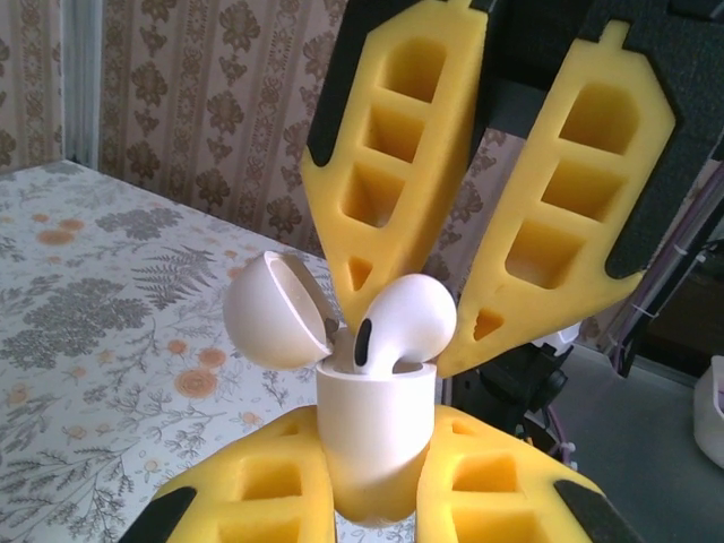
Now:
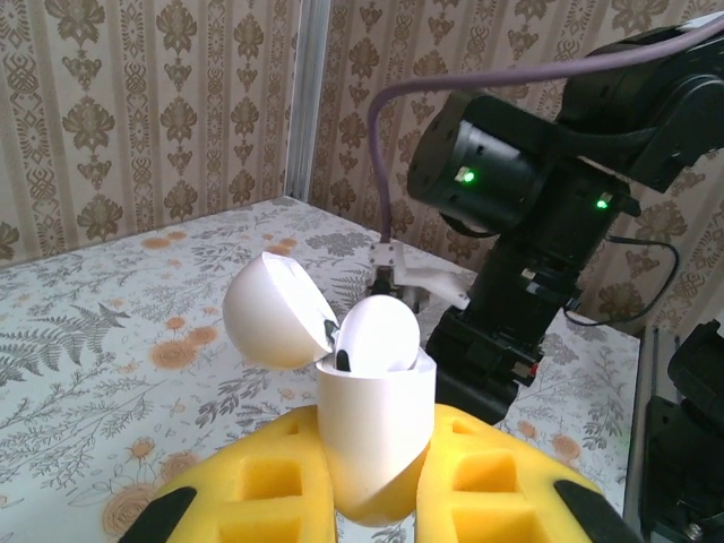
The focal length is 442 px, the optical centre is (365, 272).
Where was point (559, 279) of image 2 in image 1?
moved
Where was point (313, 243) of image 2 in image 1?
[107, 224]
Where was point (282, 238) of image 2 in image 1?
[61, 219]
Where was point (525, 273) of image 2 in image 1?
hidden
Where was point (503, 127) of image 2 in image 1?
moved
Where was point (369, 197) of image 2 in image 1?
[176, 164]
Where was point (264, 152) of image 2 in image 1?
[25, 102]
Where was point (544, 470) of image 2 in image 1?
on the gripper
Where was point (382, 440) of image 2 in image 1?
moved
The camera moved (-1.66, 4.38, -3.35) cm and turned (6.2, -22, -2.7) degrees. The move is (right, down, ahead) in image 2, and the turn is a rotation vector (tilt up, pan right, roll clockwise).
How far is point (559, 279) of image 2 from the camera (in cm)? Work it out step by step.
In image 1: it moved, so can't triangulate
Depth by eye ≈ 26.5 cm
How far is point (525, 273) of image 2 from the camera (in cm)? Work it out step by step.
In image 1: hidden, so can't triangulate
Depth by eye ≈ 26.5 cm
